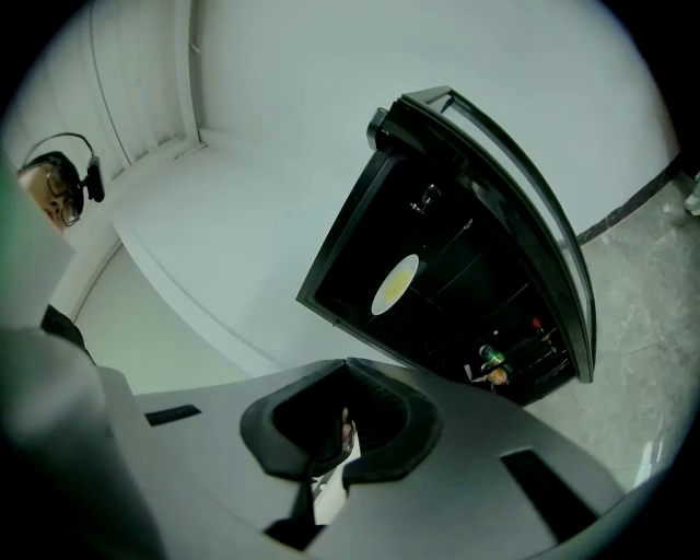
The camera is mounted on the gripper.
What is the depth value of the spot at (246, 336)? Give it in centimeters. about 60.7cm
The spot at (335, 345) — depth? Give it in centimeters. about 71.6cm
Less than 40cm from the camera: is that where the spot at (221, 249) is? no
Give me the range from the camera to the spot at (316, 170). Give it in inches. about 33.9in
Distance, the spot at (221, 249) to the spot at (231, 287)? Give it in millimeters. about 215mm
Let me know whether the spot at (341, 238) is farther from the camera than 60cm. no
